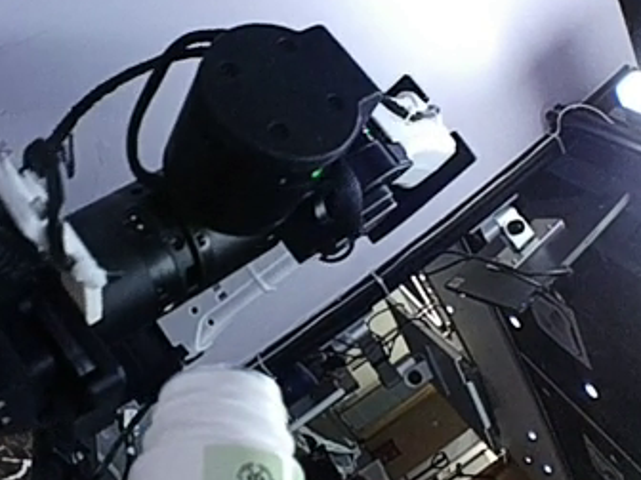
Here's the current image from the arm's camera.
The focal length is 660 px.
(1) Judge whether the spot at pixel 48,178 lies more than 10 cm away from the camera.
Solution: Yes
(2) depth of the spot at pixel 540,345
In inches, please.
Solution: 229.1
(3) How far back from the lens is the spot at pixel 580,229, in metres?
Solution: 0.883
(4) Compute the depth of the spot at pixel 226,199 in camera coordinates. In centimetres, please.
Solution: 21.8
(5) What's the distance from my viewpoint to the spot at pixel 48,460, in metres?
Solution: 0.518
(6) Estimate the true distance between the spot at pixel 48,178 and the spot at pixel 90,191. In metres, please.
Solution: 0.613
